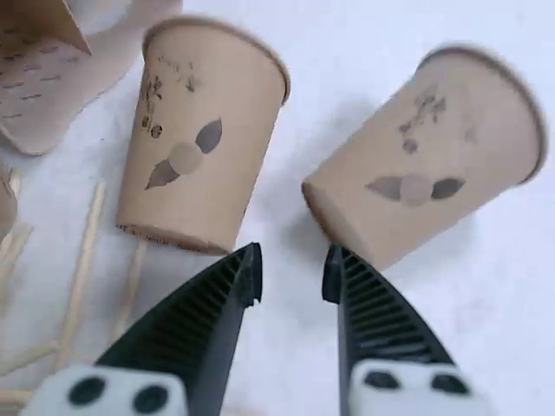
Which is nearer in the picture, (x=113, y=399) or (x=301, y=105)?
(x=113, y=399)

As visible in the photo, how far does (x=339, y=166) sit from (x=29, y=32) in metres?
0.20

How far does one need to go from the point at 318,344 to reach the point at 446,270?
75 mm

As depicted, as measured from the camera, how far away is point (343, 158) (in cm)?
17.0

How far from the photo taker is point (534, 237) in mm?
207

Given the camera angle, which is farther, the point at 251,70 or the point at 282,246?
the point at 282,246

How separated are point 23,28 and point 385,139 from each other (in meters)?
0.22

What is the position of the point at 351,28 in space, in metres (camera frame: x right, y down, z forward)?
(0.044, -0.120, 0.262)

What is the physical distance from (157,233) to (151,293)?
0.04 m

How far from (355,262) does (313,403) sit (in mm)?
88

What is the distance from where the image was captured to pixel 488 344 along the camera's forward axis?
0.612ft

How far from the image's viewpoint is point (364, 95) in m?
0.24

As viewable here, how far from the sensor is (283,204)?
0.21 metres

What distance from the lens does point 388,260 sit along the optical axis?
0.17 metres

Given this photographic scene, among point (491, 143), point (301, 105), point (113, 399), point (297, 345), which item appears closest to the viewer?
point (113, 399)

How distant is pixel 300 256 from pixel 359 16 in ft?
0.57

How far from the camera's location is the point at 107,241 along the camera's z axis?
204 mm

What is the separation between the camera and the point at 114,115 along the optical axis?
235 millimetres

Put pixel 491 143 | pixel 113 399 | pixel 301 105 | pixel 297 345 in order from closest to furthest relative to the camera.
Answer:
pixel 113 399
pixel 491 143
pixel 297 345
pixel 301 105

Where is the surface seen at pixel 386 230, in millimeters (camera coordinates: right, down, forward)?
(41, 9, 161)

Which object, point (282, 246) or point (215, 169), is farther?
point (282, 246)

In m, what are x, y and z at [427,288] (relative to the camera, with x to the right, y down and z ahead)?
(0.071, 0.040, 0.197)

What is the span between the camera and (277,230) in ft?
0.68
